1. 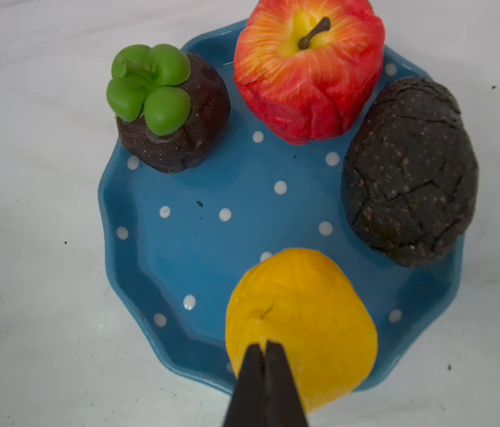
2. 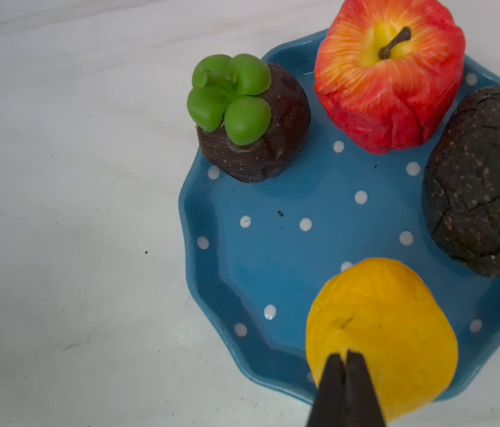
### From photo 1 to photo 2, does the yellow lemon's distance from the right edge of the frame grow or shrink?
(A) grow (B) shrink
(B) shrink

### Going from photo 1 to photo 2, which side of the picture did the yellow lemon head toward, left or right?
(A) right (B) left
(A) right

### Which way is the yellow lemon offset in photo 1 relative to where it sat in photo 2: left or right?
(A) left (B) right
(A) left

